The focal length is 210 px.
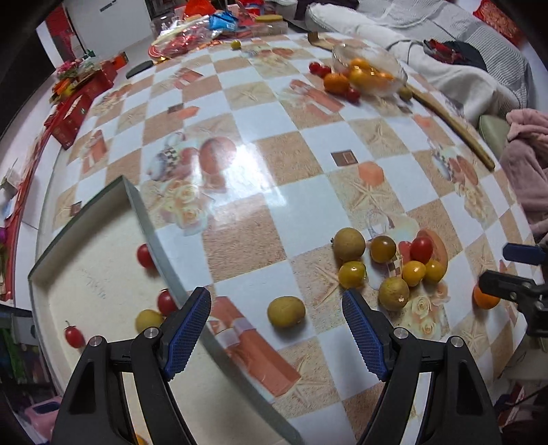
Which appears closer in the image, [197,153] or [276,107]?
[197,153]

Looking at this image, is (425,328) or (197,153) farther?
(197,153)

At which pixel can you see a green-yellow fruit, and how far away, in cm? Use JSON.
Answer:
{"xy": [286, 312], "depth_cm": 13.6}

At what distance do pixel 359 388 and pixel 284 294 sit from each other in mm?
107

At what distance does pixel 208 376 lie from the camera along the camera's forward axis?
134 millimetres

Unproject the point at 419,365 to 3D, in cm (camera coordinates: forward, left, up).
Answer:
(5.0, -5.0, -4.5)

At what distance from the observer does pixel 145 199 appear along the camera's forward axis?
0.631 feet

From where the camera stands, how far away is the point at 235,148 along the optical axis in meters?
0.210

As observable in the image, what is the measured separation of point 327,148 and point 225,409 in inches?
10.47

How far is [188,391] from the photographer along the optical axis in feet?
0.416

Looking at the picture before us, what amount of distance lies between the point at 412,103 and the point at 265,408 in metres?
0.451

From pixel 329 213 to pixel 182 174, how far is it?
15.4cm

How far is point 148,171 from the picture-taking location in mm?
205

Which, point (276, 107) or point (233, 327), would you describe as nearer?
point (233, 327)

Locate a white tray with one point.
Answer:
(145,220)

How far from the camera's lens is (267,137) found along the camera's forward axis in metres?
0.214

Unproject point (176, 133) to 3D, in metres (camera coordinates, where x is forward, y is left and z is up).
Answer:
(0.224, 0.127, 0.127)

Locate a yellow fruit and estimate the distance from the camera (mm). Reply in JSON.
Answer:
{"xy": [147, 320], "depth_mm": 127}

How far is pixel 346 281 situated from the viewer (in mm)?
147

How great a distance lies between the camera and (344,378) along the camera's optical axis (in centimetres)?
13.5
